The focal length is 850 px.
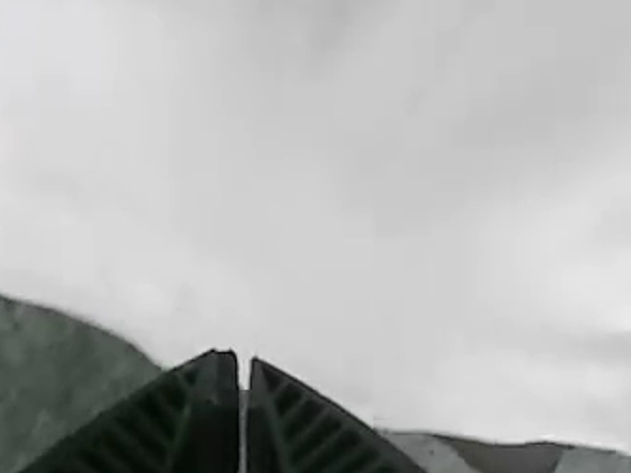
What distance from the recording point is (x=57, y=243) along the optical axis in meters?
0.166

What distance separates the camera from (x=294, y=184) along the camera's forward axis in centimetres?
16.6

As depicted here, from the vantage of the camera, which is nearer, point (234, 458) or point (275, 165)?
point (234, 458)

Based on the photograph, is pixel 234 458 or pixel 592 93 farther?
pixel 592 93

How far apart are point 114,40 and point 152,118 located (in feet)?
0.052

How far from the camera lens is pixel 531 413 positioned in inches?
6.52

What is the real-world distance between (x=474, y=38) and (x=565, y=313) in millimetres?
55

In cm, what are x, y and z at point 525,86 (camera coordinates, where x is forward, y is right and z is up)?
(16.2, 4.0, 2.8)

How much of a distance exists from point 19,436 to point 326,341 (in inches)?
4.73

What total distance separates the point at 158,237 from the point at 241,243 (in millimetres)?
16

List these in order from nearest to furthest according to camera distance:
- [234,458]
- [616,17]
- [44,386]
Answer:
[234,458]
[616,17]
[44,386]

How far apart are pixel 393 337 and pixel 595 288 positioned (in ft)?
0.132

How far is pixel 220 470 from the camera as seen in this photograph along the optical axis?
12.4 cm

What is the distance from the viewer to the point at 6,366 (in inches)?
9.28

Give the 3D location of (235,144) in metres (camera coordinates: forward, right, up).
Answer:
(0.164, -0.015, 0.018)

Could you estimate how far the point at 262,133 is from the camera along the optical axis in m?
0.164

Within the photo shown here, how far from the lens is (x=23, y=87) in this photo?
6.40 inches

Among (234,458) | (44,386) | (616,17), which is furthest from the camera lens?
(44,386)

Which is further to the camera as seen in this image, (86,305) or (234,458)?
(86,305)

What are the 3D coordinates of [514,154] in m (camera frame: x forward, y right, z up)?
(0.163, 0.038, 0.016)

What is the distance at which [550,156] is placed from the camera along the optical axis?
0.163m

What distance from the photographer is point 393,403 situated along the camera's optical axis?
0.166 meters

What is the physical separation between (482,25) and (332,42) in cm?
2.8
